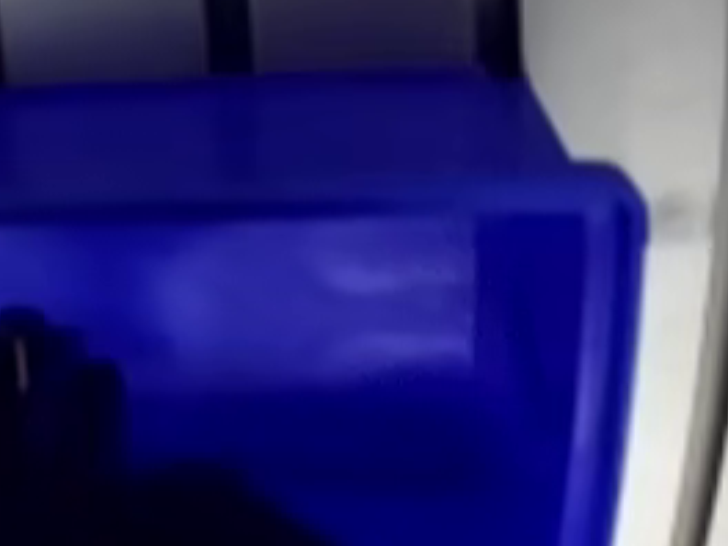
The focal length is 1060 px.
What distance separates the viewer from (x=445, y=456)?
225mm

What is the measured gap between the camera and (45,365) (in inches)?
6.07

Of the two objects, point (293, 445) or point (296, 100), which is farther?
point (293, 445)

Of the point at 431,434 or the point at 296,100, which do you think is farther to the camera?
the point at 431,434

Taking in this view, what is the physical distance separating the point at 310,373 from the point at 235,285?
2.4 centimetres

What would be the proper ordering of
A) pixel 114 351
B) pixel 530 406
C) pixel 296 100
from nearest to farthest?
pixel 296 100
pixel 530 406
pixel 114 351

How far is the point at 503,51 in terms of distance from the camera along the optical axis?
7.88 inches

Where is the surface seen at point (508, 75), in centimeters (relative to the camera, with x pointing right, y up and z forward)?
(2.8, 3.7, 19.7)

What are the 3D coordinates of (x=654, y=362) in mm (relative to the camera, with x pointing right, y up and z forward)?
(61, -19, 216)

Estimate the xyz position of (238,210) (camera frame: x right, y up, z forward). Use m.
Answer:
(-0.015, 0.008, 0.128)

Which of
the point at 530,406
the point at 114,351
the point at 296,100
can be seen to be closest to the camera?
the point at 296,100

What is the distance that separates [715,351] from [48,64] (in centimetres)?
15.3

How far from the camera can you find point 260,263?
0.689ft

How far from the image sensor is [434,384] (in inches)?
8.65

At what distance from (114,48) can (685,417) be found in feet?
0.463

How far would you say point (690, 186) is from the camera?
0.202 meters

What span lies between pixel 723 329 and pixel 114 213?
0.146 metres

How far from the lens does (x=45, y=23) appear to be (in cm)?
19.4

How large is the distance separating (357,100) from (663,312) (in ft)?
0.268

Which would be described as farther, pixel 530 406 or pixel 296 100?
pixel 530 406

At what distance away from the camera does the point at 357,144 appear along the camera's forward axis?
0.488 ft

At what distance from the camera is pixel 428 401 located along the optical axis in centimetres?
22.1

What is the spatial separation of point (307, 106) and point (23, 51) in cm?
6.4
